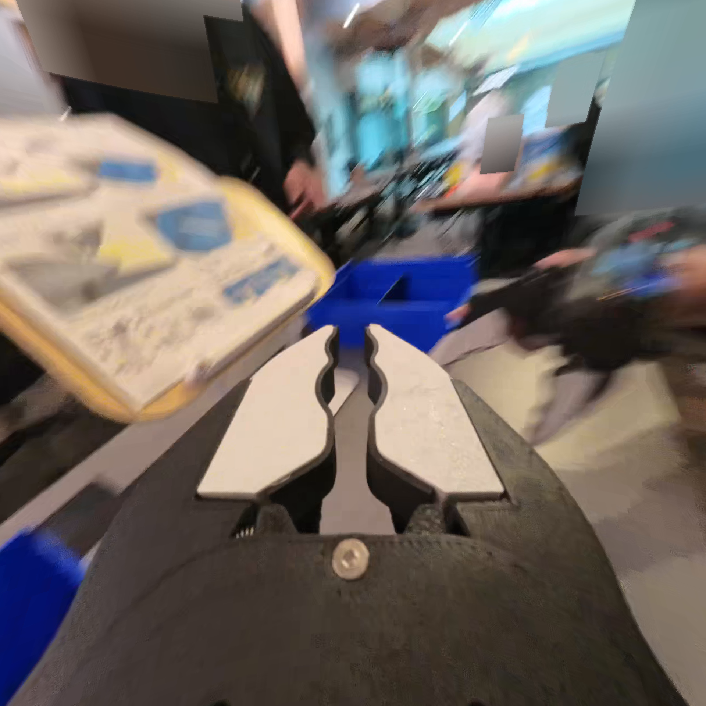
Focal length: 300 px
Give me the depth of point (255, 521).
approx. 6.1cm
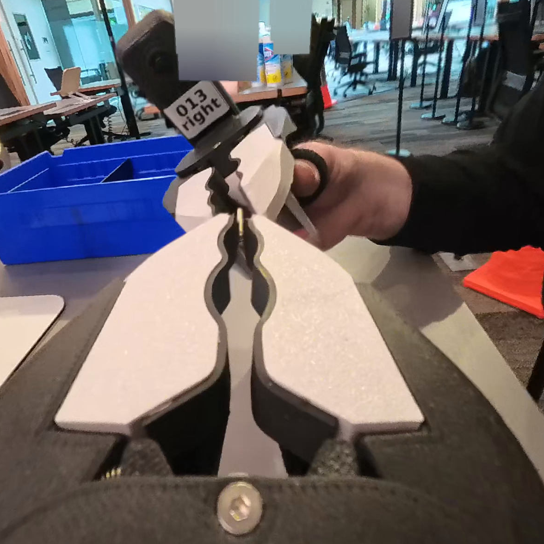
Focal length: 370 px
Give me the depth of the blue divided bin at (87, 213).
approx. 42.3cm
